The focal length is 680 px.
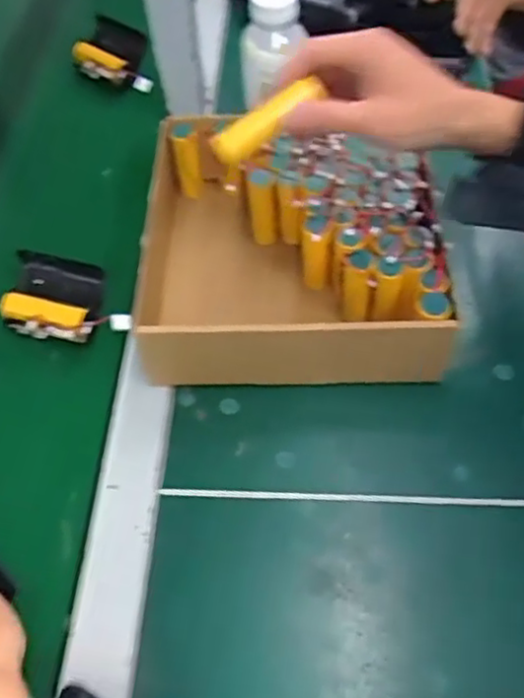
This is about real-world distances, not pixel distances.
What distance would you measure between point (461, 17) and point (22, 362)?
0.58 metres

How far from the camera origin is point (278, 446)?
502 mm

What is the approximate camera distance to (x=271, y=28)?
0.59 meters

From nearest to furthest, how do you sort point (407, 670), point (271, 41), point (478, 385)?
1. point (407, 670)
2. point (478, 385)
3. point (271, 41)

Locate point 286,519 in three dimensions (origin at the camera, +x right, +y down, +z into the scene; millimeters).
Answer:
(17, 116, 473)

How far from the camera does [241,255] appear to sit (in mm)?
581

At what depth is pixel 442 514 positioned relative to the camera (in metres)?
0.47

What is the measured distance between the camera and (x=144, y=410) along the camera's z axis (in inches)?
20.44

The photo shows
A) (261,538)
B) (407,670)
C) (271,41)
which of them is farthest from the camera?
(271,41)

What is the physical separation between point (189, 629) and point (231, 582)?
0.04m

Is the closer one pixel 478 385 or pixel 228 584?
pixel 228 584

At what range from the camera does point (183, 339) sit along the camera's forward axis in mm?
476

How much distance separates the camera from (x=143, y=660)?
16.30 inches

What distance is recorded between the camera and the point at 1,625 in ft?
1.21

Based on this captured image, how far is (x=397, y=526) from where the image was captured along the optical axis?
1.532ft

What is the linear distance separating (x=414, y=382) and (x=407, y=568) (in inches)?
5.48

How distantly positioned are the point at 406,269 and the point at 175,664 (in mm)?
302

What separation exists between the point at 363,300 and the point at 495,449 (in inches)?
5.61

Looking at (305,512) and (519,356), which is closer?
(305,512)

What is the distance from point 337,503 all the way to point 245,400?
105mm

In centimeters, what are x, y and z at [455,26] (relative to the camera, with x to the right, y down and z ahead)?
(21.1, -35.3, 72.7)

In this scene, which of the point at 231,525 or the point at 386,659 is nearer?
the point at 386,659

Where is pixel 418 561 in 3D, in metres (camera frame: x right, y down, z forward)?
(0.102, 0.138, 0.453)
